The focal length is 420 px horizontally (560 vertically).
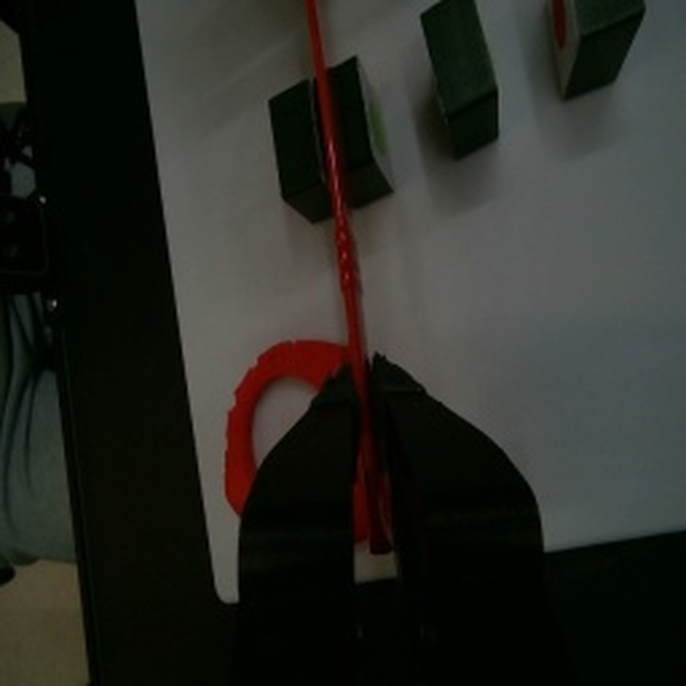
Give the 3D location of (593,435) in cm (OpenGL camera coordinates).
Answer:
(10.8, -3.1, -18.1)

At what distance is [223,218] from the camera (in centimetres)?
24.9

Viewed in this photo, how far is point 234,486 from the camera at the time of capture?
0.743 feet

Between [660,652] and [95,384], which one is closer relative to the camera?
[660,652]

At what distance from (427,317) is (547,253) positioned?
0.192ft

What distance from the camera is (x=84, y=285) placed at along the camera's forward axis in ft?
0.927

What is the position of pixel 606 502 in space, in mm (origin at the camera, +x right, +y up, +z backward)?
(112, -52, -178)

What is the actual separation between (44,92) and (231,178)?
0.175 m

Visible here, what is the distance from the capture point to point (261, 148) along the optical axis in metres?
0.244

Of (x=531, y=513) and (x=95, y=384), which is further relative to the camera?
(x=95, y=384)

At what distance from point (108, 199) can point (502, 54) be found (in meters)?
0.250

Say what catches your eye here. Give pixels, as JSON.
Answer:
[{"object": "red ring", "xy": [263, 424]}]

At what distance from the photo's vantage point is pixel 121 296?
0.891 feet

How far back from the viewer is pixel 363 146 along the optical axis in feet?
0.583

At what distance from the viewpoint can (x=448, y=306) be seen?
20.4 cm

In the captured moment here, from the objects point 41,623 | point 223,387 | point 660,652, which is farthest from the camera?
point 41,623

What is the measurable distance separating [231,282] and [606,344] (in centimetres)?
19.3

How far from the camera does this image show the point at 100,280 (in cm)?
27.8
